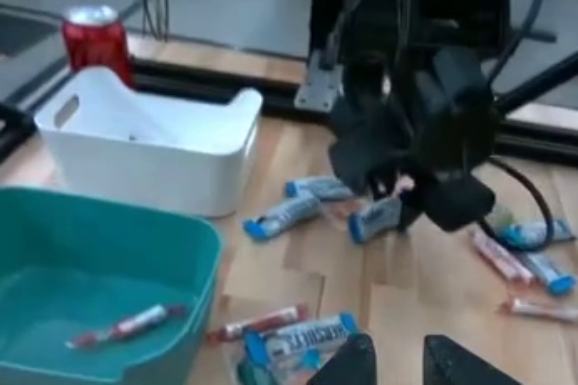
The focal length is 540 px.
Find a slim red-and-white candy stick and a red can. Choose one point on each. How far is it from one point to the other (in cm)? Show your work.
Slim red-and-white candy stick: pixel (516, 307), depth ≈ 50.1 cm
Red can: pixel (96, 34), depth ≈ 57.4 cm
Difference across the image ≈ 51.1 cm
Depth difference = 57.4 − 50.1 = 7.3 cm
Total distance = √(difference across the image² + depth difference²) = √(51.1² + 7.3²) = 51.6 cm
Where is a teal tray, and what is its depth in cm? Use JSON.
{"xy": [62, 263], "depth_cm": 45.6}
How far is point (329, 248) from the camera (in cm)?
53.8
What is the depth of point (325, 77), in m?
0.766
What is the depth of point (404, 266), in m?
0.532
